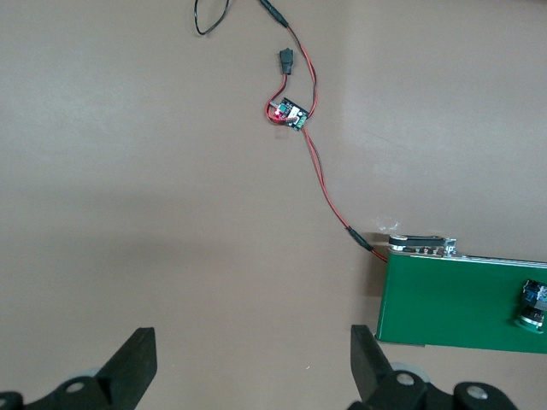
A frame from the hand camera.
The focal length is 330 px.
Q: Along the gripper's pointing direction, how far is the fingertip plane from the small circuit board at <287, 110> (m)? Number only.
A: 0.395
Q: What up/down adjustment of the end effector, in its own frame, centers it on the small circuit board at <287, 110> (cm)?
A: up by 18.9
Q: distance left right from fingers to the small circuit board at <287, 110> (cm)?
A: right by 2.8
